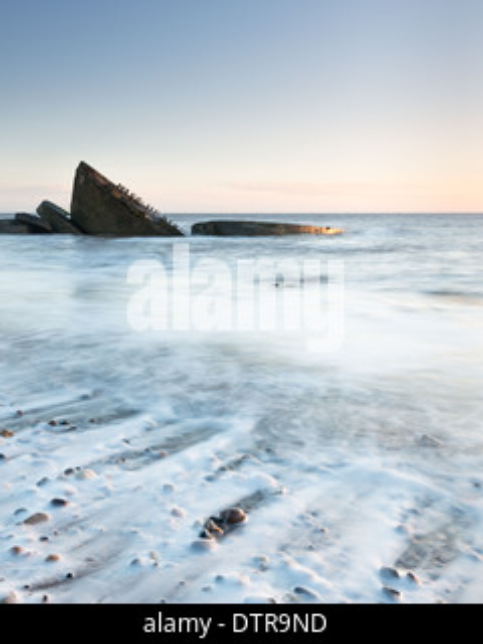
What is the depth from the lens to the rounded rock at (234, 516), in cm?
249.3
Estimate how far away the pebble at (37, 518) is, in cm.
247.1
